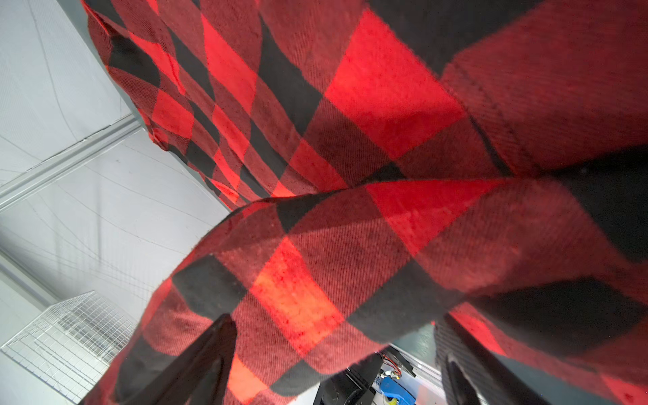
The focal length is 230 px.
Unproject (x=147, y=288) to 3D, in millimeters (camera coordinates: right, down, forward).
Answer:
(-475, 226, 599)

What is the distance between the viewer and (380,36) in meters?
0.071

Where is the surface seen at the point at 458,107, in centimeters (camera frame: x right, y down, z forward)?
(4.1, -2.6, 7.1)

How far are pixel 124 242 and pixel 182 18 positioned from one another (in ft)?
2.219

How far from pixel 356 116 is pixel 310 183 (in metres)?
0.072

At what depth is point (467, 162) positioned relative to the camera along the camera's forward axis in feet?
0.266

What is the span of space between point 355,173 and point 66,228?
0.789m

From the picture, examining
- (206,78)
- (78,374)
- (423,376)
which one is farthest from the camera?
(78,374)

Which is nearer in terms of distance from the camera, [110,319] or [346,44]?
[346,44]

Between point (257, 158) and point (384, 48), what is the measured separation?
5.85 inches

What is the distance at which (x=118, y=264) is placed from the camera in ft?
1.918

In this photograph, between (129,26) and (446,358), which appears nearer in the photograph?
(446,358)

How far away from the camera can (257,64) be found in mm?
119

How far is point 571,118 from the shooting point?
5.6 cm

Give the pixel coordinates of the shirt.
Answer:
(316,273)

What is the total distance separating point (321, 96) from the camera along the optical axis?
0.103 meters

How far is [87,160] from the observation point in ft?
1.918

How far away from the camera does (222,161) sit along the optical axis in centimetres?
25.9
